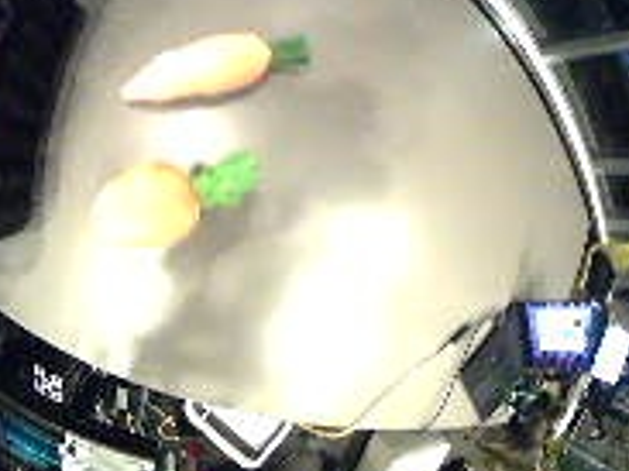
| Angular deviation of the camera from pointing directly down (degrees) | 20 deg |
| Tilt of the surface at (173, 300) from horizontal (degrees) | 0 deg |
